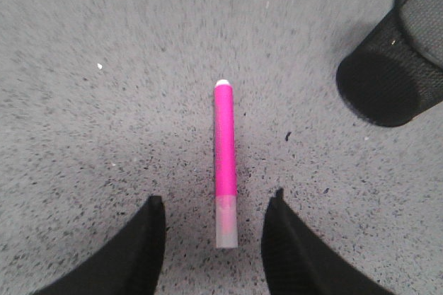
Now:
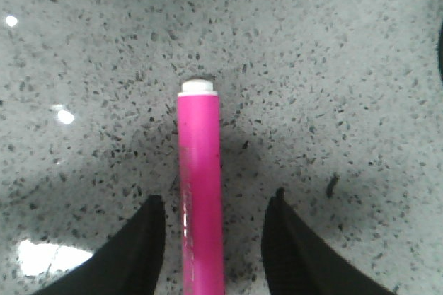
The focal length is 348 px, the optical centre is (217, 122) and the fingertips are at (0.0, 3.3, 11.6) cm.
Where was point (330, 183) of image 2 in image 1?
[286, 135]
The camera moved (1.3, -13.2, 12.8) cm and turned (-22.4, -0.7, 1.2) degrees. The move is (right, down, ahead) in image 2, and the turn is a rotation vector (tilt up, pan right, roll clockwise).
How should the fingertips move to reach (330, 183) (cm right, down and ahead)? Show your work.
In image 1: (286, 135)
Lens distortion: small
With the camera's turn undone = (286, 135) rotated by (22.4, 0.7, -1.2) degrees = (294, -8)
Shift in y = -8 - 183 = -191 px
Pixels from centre = -8 - 122 = -130 px
Depth = (focal length * move down - pixels from centre * move ahead) / shift = (348 * (-13.2) - (-130) * 12.8) / (-191) = (-4593.6 - (-1664)) / (-191) = -2929.6 / (-191) = 15.3 cm
Right of the camera = (x - centre x) * depth / focal length = (330 - 217) * 15.3 / 348 = 5.0 cm
Down from the camera = (y - centre y) * depth / focal length = (183 - 122) * 15.3 / 348 = 2.7 cm
From the fingertips = (right, down, depth) - fingertips = (5.0, 2.7, 15.3) - (0.0, 3.3, 11.6) = (5.0, -0.6, 3.7) cm
Would the fingertips close on that exact spot? no
